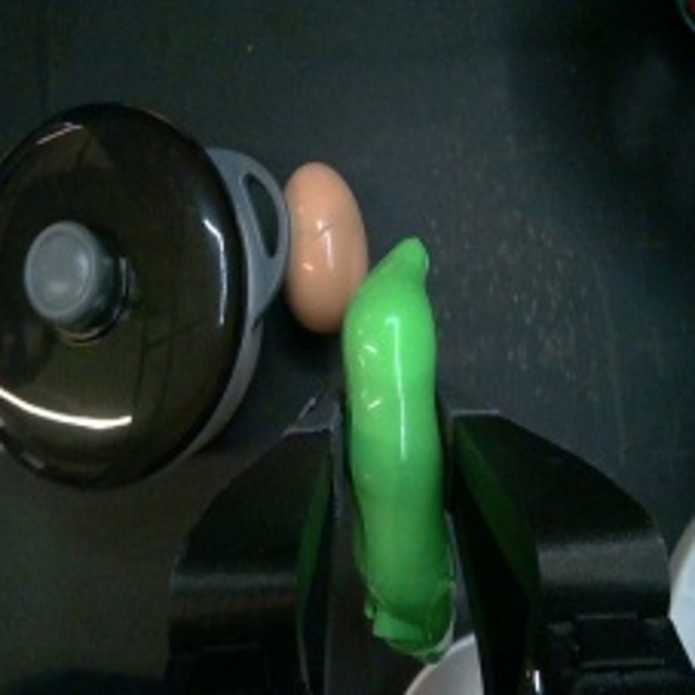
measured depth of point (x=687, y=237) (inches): 9
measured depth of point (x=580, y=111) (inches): 10
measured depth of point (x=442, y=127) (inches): 10
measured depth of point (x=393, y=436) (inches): 4
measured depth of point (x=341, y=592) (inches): 9
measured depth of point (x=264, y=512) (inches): 3
